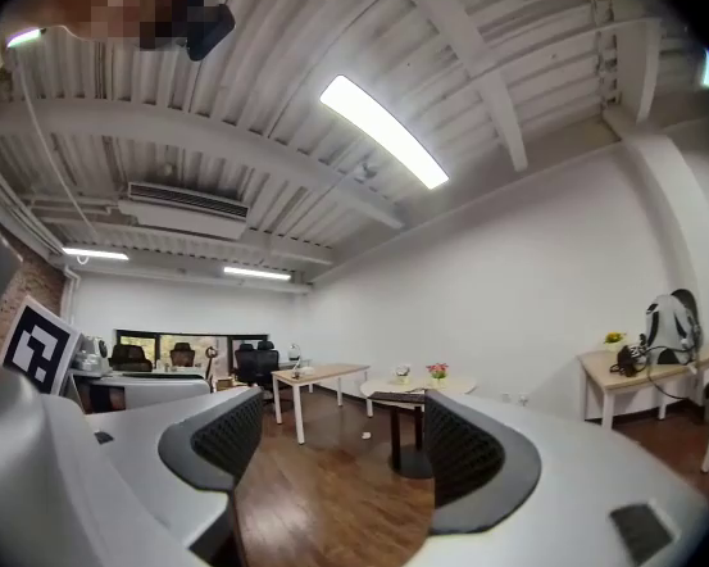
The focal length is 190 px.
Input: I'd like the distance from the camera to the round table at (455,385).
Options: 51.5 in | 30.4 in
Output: 51.5 in
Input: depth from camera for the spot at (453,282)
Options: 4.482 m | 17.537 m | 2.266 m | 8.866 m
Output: 2.266 m
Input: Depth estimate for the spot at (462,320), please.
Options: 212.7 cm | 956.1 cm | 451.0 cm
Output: 212.7 cm
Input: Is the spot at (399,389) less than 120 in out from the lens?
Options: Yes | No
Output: Yes
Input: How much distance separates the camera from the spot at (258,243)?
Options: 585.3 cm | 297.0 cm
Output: 297.0 cm
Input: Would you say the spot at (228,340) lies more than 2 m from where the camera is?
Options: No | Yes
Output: Yes
